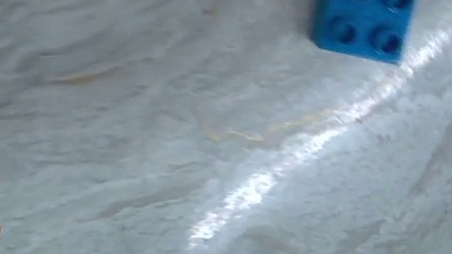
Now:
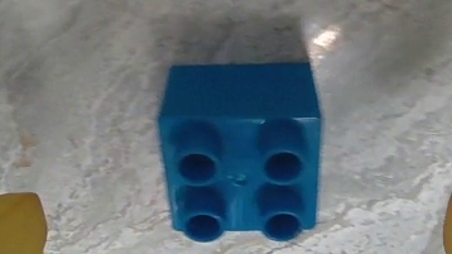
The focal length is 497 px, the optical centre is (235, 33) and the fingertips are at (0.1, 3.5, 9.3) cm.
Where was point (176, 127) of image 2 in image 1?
out of view
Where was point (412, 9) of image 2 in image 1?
out of view
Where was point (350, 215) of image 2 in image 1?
[400, 103]
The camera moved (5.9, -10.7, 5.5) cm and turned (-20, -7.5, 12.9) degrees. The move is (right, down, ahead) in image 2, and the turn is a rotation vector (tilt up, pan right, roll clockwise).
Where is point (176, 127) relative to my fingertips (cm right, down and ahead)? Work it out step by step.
Same point in image 1: out of view, so can't triangulate
Depth ~ 9.5 cm
Right of the camera = (x - centre x) * depth / focal length = (176 - 235) * 9.5 / 497 = -1.1 cm
Down from the camera = (y - centre y) * depth / focal length = (127 - 33) * 9.5 / 497 = 1.8 cm
From the fingertips = (right, down, depth) - fingertips = (-1.1, 1.8, 9.5) - (0.1, 3.5, 9.3) = (-1.2, -1.7, 0.2) cm
If I closed now, would that point be between the fingertips? maybe
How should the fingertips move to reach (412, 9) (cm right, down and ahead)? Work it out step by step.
Same point in image 1: out of view, so can't triangulate
Depth ~ 10.2 cm
Right of the camera = (x - centre x) * depth / focal length = (412 - 235) * 10.2 / 497 = 3.6 cm
Down from the camera = (y - centre y) * depth / focal length = (9 - 33) * 10.2 / 497 = -0.5 cm
From the fingertips = (right, down, depth) - fingertips = (3.6, -0.5, 10.2) - (0.1, 3.5, 9.3) = (3.5, -4.0, 0.9) cm
If I closed now, would that point be between the fingertips? no
